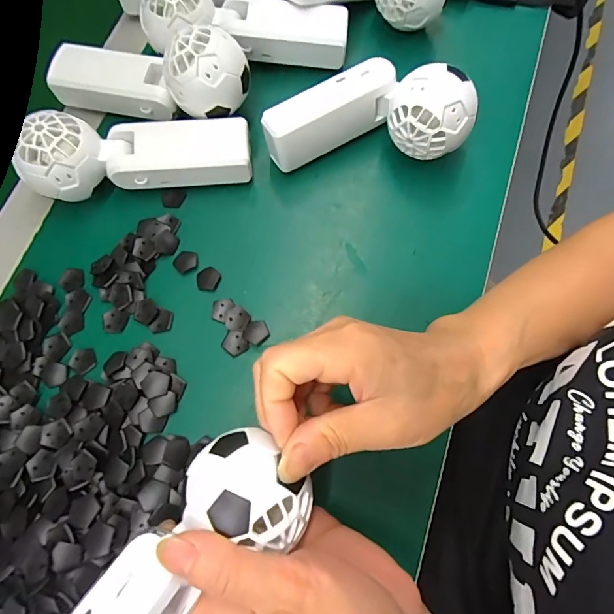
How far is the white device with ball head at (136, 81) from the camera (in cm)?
31.7
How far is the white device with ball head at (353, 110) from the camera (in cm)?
30.6
